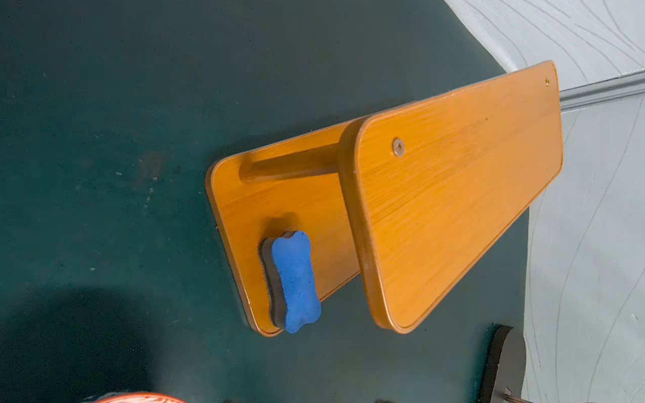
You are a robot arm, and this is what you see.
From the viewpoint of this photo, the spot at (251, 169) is 23.9 centimeters away.
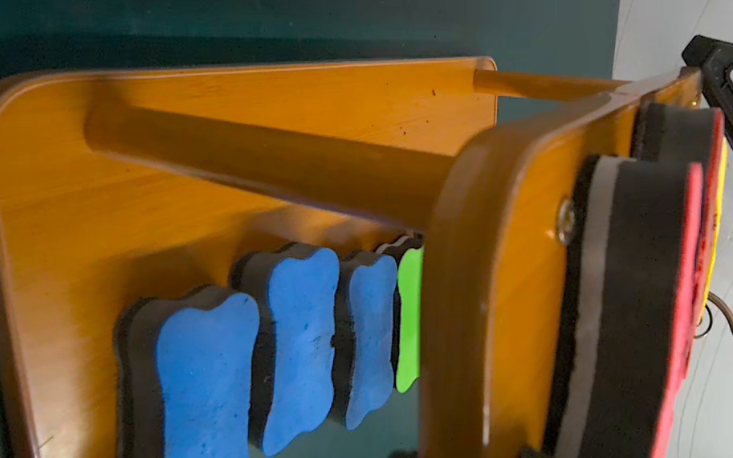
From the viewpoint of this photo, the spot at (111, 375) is 18.7 centimeters away.
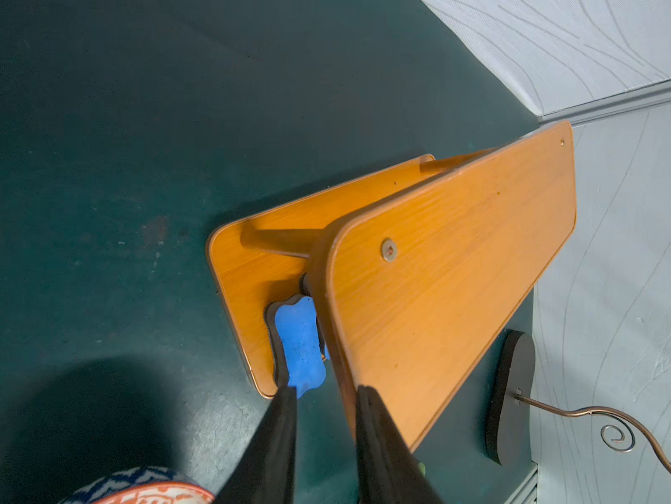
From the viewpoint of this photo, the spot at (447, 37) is 38.2 centimeters away.
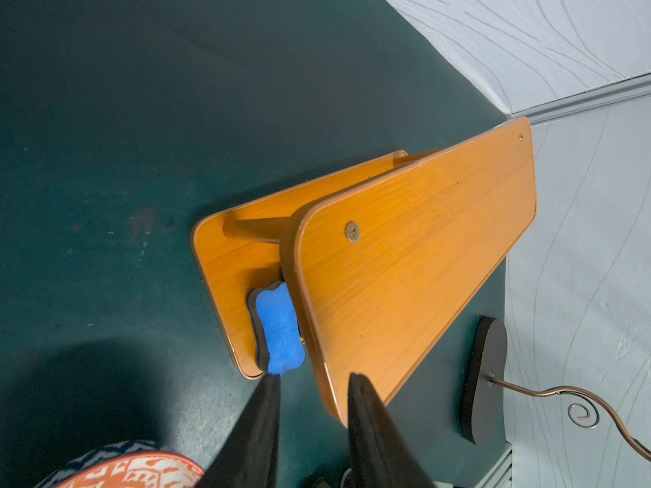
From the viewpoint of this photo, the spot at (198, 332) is 20.9 centimeters away.
